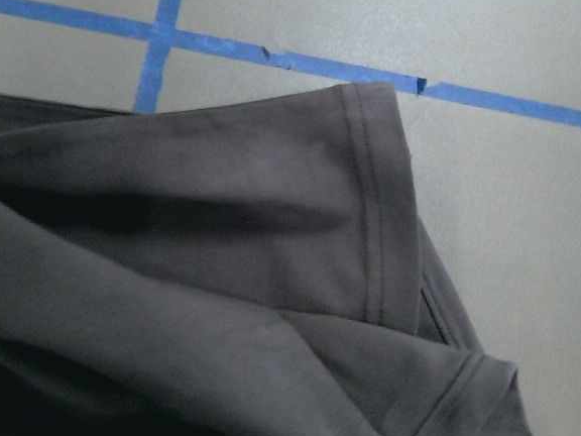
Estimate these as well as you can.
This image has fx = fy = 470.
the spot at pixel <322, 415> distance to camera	160 millimetres
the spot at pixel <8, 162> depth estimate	176 millimetres
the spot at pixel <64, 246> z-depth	156 millimetres
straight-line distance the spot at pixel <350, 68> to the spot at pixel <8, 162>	157 millimetres
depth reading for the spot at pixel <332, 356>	178 millimetres
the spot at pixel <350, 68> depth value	230 millimetres
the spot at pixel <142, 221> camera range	184 millimetres
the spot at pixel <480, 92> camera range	240 millimetres
